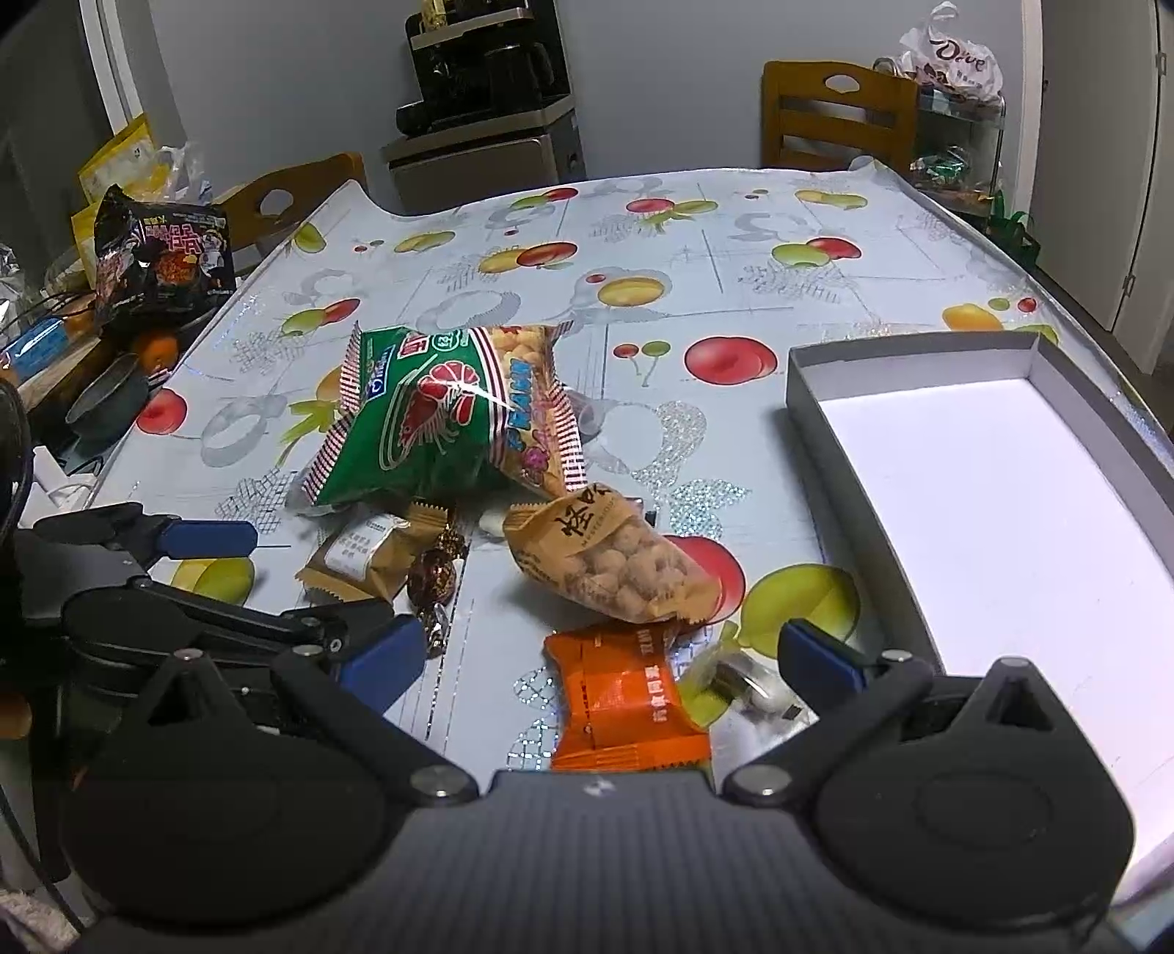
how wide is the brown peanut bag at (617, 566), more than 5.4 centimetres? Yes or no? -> no
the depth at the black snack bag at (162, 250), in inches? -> 18.1 inches
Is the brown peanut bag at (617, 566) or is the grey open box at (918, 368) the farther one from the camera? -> the grey open box
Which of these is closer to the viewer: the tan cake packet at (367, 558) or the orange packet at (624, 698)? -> the orange packet
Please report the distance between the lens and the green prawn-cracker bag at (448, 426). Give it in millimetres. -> 232 millimetres
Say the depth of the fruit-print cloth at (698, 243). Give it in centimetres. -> 47.9 centimetres
